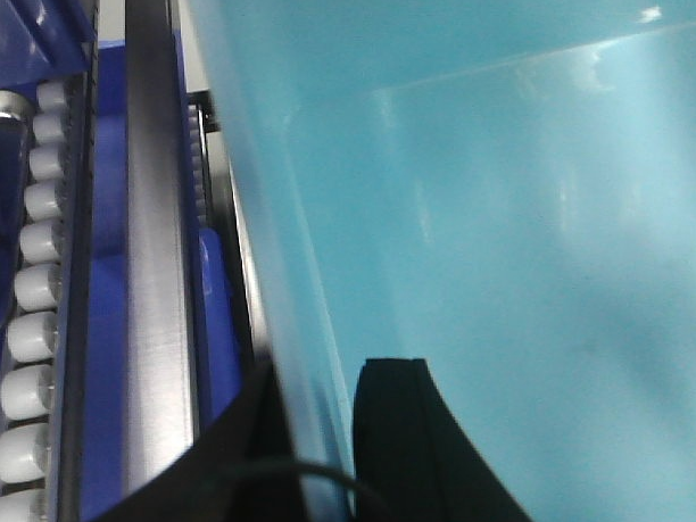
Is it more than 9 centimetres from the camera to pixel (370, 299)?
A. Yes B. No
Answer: A
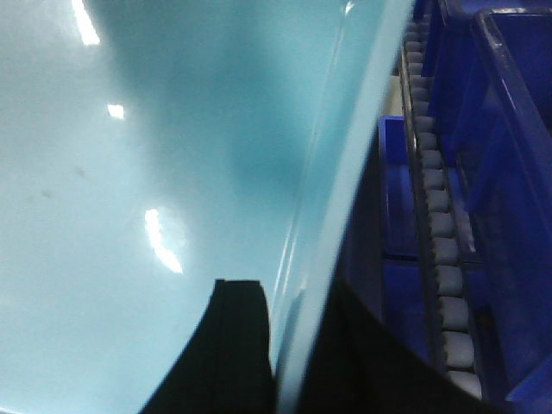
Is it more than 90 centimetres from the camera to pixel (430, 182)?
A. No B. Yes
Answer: A
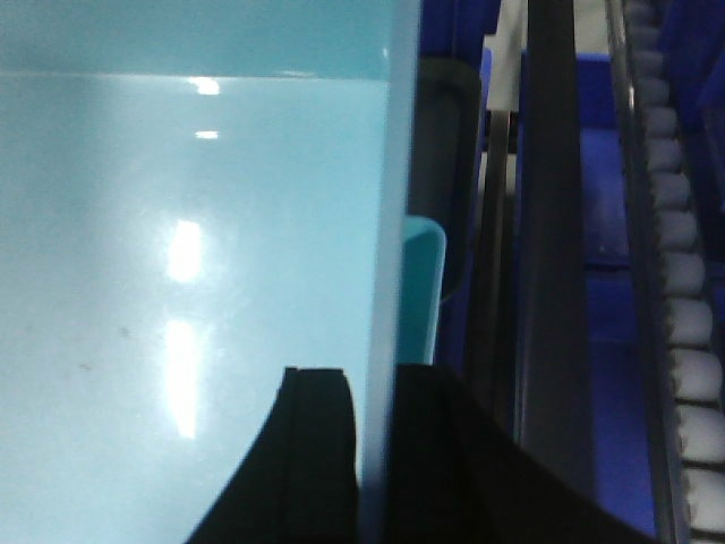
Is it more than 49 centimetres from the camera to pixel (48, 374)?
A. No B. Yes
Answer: A
